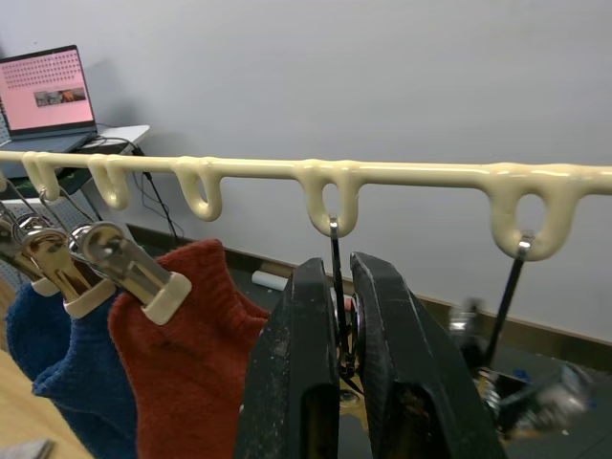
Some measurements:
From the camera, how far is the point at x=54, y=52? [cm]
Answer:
That's 94.2 cm.
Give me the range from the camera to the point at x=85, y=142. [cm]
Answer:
96.8 cm.
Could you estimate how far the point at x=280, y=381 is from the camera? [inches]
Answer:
The depth is 2.4 in.
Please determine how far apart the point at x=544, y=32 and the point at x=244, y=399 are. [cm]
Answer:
About 74.2 cm apart.
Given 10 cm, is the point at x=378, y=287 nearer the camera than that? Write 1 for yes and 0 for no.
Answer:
1
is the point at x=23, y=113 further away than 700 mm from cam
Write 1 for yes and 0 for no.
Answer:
1
